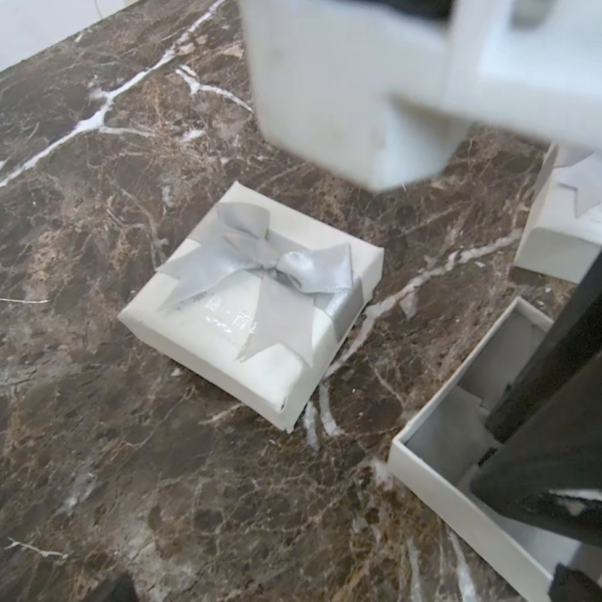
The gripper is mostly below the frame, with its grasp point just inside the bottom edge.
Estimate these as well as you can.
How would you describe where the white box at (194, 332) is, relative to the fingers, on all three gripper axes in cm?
5.3 to the left, then 2.9 up, then 7.4 forward
